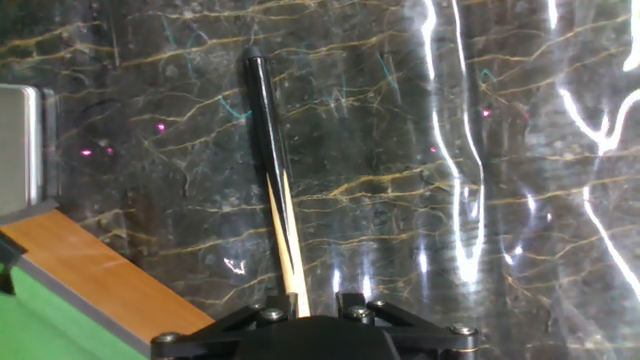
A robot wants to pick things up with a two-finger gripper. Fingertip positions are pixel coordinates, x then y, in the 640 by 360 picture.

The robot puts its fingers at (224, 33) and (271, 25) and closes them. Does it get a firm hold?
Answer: No

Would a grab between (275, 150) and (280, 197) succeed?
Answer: No

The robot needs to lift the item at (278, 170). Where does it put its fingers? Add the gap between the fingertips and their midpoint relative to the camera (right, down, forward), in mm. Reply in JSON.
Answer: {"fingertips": [[254, 177], [301, 170]], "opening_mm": 36, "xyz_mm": [-34, -1, 342]}

